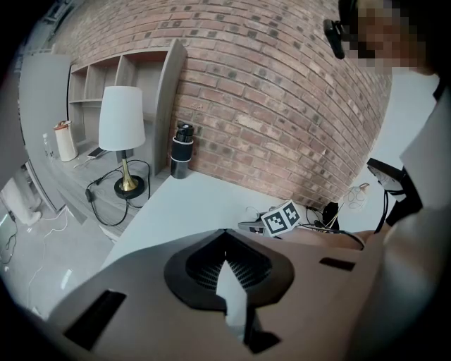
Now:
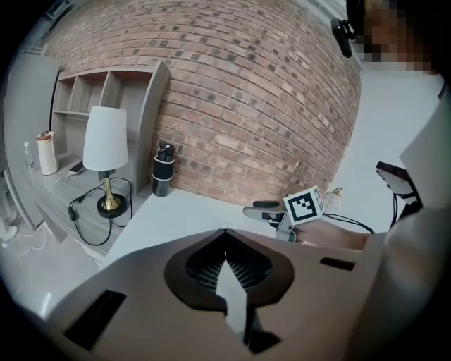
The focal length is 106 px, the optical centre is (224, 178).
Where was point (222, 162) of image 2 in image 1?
[243, 145]
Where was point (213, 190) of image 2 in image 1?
[232, 174]
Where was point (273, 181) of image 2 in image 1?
[297, 169]
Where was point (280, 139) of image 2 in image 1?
[307, 122]
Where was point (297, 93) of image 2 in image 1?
[325, 74]
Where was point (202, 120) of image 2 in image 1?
[223, 99]
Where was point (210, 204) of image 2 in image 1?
[228, 188]
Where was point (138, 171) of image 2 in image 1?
[156, 153]
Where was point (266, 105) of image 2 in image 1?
[293, 84]
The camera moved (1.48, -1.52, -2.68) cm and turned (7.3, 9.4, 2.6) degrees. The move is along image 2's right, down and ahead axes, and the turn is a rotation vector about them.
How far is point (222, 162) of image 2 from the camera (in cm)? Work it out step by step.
Same point in image 1: (243, 145)
Lens distortion: small
With the camera's turn undone = (243, 145) rotated by (-7.3, -9.4, -2.6) degrees = (224, 159)
Disparity in y = 159 − 162 = -3 px, too small to triangulate
Depth by eye ≈ 56.7 cm
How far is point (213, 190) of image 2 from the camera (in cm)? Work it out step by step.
Same point in image 1: (232, 174)
Lens distortion: small
With the camera's turn undone = (232, 174) rotated by (-7.3, -9.4, -2.6) degrees = (215, 188)
Disparity in x = 215 − 213 = 2 px, too small to triangulate
Depth by eye ≈ 63.2 cm
